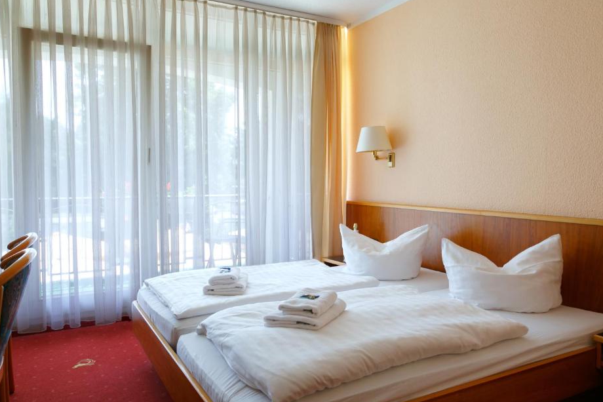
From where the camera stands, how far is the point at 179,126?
3.88 meters

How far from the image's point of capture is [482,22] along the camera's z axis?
3.20 m

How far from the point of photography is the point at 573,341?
212 centimetres

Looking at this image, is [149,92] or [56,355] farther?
[149,92]

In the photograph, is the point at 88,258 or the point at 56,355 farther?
the point at 88,258

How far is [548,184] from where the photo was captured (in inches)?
109

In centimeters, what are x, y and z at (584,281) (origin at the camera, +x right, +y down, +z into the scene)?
(160, 45, 256)

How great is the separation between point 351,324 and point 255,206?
2.41m

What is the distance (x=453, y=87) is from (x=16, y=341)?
3733 mm

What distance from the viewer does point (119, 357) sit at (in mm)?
3007

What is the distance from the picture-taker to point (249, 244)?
166 inches

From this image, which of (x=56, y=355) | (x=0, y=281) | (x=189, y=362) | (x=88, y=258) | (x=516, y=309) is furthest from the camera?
(x=88, y=258)

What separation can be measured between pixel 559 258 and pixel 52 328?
356cm

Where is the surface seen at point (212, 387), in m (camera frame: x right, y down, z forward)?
(-0.34, 0.70, 1.72)

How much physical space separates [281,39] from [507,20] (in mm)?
2060

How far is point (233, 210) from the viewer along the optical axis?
4.14 metres

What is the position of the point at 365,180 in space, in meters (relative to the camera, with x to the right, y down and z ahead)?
(0.62, -0.20, 4.43)

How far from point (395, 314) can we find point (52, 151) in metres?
2.85

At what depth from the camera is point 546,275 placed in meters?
2.45

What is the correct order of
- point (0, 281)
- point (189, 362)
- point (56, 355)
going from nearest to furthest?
point (0, 281)
point (189, 362)
point (56, 355)

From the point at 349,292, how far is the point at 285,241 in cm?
187

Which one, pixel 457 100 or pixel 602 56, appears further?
pixel 457 100

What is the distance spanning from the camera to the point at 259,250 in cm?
424
